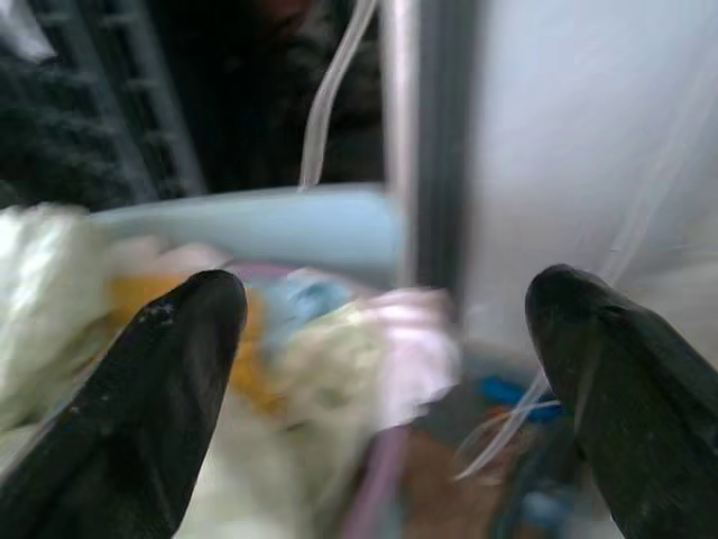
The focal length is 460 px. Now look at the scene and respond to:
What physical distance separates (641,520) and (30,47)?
1.435 m

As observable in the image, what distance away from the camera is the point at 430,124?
0.710 metres

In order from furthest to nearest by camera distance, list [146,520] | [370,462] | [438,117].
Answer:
1. [438,117]
2. [370,462]
3. [146,520]

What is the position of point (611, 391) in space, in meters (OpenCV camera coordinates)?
(0.040, 0.020, 0.072)

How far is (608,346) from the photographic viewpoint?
73 millimetres

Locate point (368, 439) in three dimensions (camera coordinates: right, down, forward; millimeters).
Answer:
(4, 113, 299)

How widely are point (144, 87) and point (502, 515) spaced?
3.793 feet

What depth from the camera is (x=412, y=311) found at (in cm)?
34.4

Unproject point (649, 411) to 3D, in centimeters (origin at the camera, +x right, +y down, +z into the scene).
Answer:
(4.1, 2.0, 6.4)

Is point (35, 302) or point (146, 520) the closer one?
point (146, 520)

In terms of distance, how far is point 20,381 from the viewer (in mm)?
271

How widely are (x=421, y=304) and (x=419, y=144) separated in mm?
458

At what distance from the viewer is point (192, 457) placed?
74 mm

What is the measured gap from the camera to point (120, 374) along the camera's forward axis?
6.3cm

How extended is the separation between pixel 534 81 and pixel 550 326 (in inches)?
25.55

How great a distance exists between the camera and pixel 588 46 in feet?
1.907

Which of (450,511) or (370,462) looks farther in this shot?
(450,511)

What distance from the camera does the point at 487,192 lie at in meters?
0.790

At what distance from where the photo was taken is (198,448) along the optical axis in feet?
0.250

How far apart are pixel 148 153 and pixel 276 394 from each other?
107.1 cm

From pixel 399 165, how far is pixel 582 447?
83.2 centimetres

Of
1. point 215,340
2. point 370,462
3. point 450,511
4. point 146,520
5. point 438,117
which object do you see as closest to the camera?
point 146,520

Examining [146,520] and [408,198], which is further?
[408,198]
